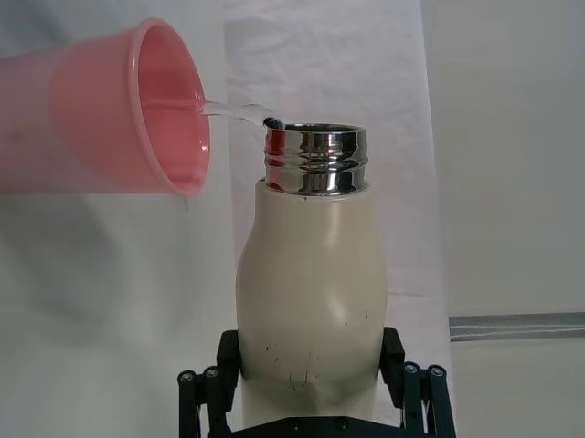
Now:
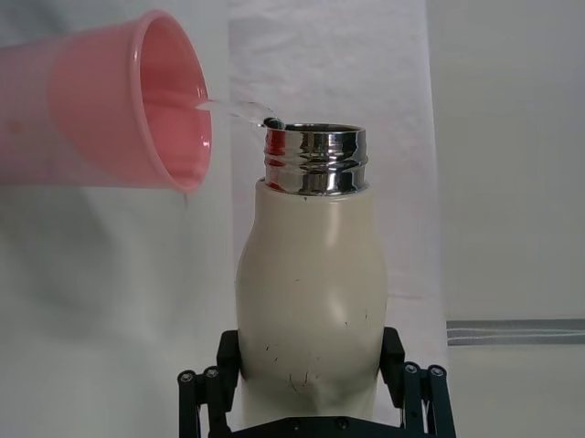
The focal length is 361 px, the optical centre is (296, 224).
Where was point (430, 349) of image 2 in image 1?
[432, 346]
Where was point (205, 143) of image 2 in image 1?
[203, 147]
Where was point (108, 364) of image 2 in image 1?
[112, 368]
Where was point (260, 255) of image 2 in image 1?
[260, 259]
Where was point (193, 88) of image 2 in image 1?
[190, 93]
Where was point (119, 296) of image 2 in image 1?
[121, 300]
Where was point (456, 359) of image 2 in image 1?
[459, 355]
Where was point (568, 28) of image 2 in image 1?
[564, 23]
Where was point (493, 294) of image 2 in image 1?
[494, 290]
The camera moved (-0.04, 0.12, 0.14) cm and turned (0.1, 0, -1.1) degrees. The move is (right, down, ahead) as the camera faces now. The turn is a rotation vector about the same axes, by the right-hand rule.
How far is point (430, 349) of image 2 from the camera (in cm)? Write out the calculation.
Same point in image 1: (432, 346)
Lens distortion: small
Without the rotation = (432, 346) rotated by (-0.1, 0, 1.1) degrees = (430, 349)
Disparity in x = 430 - 430 = 0 px, too small to triangulate
Estimated depth: about 53.9 cm
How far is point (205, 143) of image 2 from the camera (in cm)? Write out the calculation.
Same point in image 1: (203, 147)
Lens distortion: small
Without the rotation = (203, 147) rotated by (-0.1, 0, 1.1) degrees = (205, 146)
Disparity in y = 146 - 143 = 3 px, too small to triangulate
Estimated depth: about 17.4 cm
